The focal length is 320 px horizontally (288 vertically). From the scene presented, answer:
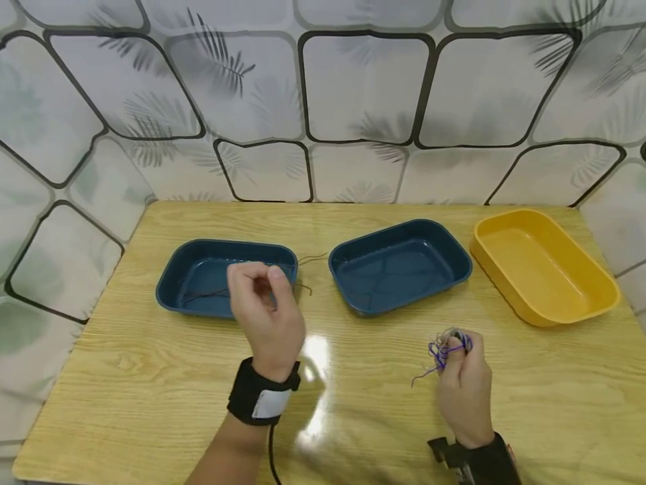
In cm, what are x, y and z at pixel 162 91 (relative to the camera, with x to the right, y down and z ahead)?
(-26.6, -27.8, 53.4)

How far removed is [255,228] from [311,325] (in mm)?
281

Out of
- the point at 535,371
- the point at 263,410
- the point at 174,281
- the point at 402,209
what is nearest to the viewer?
the point at 263,410

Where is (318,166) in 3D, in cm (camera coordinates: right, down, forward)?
(-0.9, -17.3, 66.8)

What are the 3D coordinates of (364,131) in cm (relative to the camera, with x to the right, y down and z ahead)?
(7.5, -22.2, 58.1)

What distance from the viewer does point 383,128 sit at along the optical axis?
1.876 ft

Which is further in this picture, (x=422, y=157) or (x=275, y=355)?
(x=422, y=157)

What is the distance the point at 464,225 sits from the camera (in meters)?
0.689

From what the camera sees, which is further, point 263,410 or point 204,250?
point 204,250

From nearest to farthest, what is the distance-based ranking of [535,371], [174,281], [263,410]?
[263,410]
[535,371]
[174,281]

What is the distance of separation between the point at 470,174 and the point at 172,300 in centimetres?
64.4

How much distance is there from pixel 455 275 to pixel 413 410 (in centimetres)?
27.3

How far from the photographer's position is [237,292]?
0.337 meters

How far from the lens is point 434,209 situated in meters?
0.737

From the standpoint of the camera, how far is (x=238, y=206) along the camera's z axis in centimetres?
78.2

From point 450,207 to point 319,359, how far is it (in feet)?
1.538

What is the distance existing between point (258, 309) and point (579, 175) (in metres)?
0.705

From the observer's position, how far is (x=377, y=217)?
0.735 meters

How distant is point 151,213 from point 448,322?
2.328 ft

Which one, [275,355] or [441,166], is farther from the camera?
[441,166]

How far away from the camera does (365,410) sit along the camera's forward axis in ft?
1.651

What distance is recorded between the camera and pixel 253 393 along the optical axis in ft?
1.104

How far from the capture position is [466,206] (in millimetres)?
741
